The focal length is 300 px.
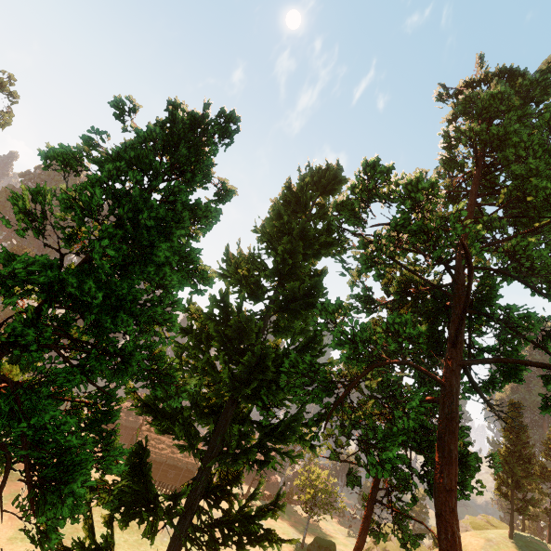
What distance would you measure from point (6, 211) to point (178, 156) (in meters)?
89.1

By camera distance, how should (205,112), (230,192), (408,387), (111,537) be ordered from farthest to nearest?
(408,387)
(111,537)
(230,192)
(205,112)

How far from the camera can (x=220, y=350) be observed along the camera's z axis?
46.0 feet

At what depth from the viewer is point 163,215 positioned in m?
9.12

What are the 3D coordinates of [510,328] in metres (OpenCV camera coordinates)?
(12.13, 2.71, 15.17)

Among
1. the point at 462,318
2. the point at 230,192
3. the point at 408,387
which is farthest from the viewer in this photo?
the point at 408,387

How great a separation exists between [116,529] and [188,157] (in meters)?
41.9

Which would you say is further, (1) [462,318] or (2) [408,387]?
(2) [408,387]

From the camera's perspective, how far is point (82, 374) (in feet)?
24.6

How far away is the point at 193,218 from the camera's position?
10.1 m

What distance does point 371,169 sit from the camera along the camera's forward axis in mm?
12790

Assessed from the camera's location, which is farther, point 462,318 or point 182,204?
point 462,318

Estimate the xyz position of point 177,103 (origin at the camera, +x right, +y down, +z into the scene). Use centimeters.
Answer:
(-368, -645, 1109)

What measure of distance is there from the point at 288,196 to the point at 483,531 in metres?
49.0

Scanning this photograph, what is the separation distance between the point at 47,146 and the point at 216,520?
55.7 ft

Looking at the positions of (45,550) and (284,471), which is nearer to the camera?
(45,550)

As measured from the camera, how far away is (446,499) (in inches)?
426

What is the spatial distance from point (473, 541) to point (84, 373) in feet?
163

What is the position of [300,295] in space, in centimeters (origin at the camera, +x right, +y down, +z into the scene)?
(141, 112, 1661)

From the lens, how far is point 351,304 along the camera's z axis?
20947mm

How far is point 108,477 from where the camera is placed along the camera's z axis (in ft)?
137

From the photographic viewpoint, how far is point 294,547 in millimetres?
42672

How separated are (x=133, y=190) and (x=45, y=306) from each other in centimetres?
350
